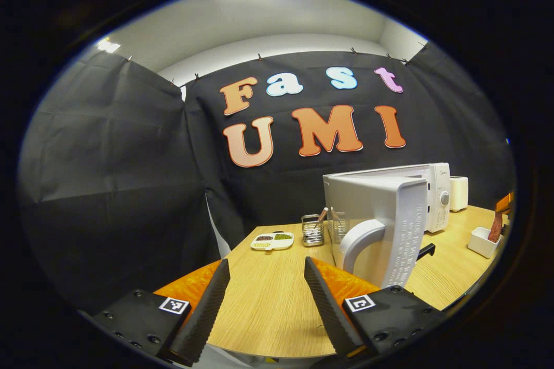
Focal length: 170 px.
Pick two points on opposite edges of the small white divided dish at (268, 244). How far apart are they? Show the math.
Physical span ≈ 16.4 cm
Edge pixels: (250, 243), (293, 239)
Span in the image = √((293 - 250)² + (243 - 239)²) = 43 px
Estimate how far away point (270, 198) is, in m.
0.959
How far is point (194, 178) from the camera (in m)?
0.951
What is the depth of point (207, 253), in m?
0.927
